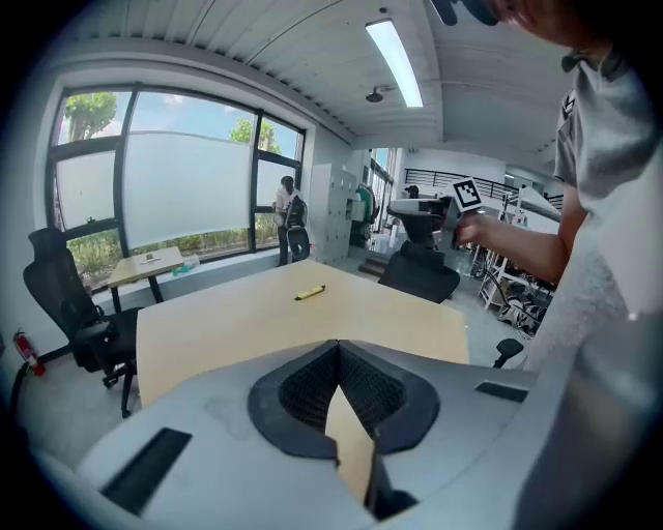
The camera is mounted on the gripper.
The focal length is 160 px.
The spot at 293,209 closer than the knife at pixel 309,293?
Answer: no
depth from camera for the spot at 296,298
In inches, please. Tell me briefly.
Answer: The spot at 296,298 sits 23.7 inches from the camera.
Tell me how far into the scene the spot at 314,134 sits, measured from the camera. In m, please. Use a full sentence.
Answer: The distance from the camera to the spot at 314,134 is 2.186 meters.
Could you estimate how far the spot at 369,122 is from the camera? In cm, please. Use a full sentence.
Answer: The z-distance from the camera to the spot at 369,122 is 239.4 centimeters.
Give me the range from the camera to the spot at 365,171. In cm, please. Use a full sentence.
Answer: In camera coordinates, the spot at 365,171 has a depth of 365.6 centimeters.
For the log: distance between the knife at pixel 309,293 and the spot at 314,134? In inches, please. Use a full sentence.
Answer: The actual distance between the knife at pixel 309,293 and the spot at 314,134 is close to 112.5 inches.
